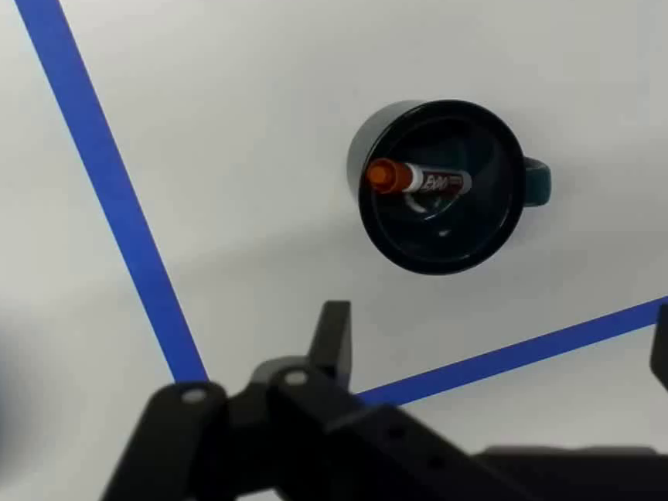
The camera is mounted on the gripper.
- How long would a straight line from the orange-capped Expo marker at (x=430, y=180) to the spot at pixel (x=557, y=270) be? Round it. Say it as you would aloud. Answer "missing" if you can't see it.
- eighteen centimetres
